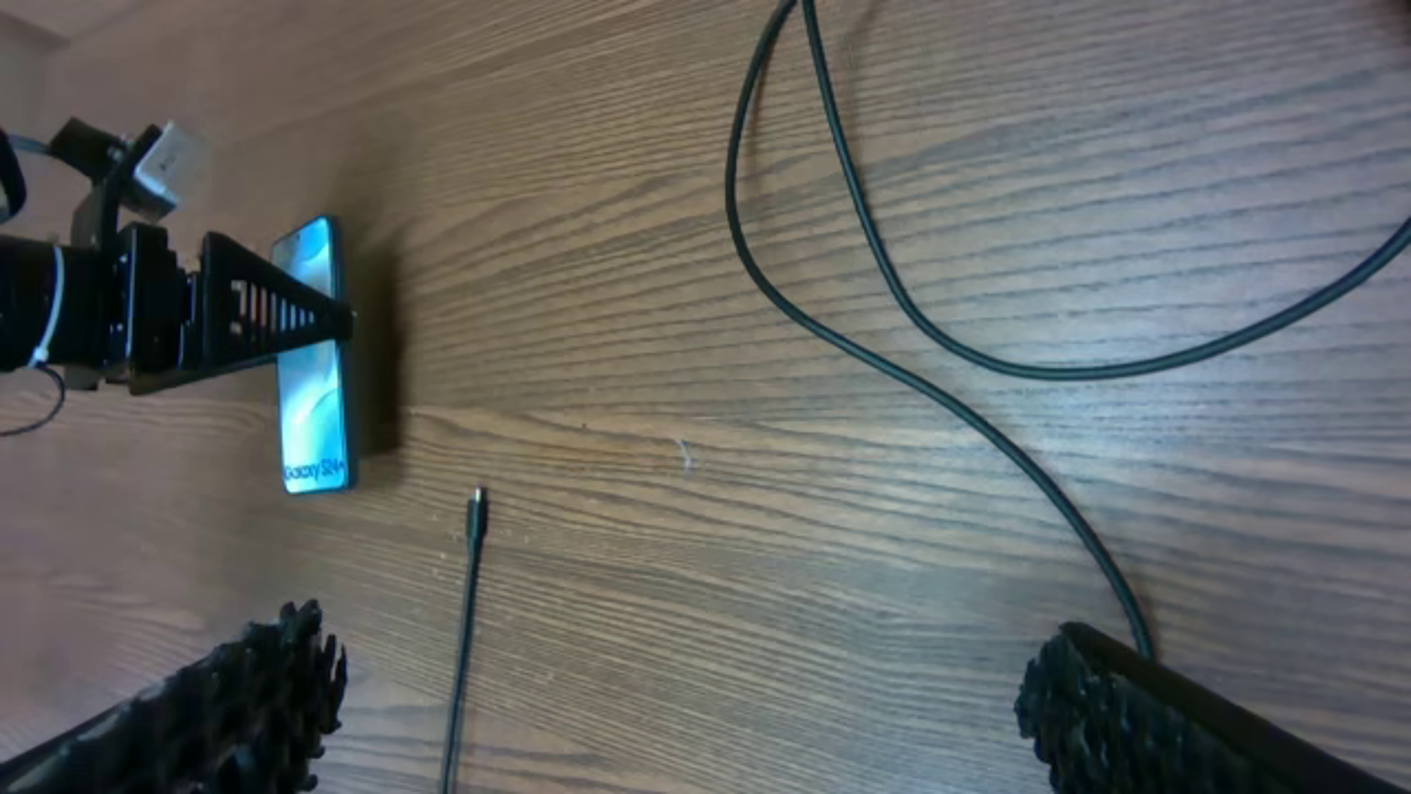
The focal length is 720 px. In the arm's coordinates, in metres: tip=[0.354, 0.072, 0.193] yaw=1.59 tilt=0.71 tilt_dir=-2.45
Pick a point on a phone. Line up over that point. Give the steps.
Phone: at (316, 431)
Where the gripper would land: (953, 535)
Gap right in the image ~ -0.337 m
Gap up in the image ~ 0.044 m
Image right, in the arm's axes = (cos(yaw), sin(yaw)) = (cos(1.59), sin(1.59)) = (-0.019, 1.000)
Image up, in the arm's axes = (-sin(yaw), cos(yaw)) = (-1.000, -0.019)
Move = gap right * image right + gap up * image up = -0.337 * (-0.019, 1.000) + 0.044 * (-1.000, -0.019) = (-0.038, -0.338) m
Target = tip + move = (0.354, 0.072) + (-0.038, -0.338) = (0.316, -0.266) m
Distance to move = sqrt((-0.038)**2 + (-0.338)**2) = 0.340 m
Lined up to begin with (within 0.02 m)? 0.340 >= 0.02, so no
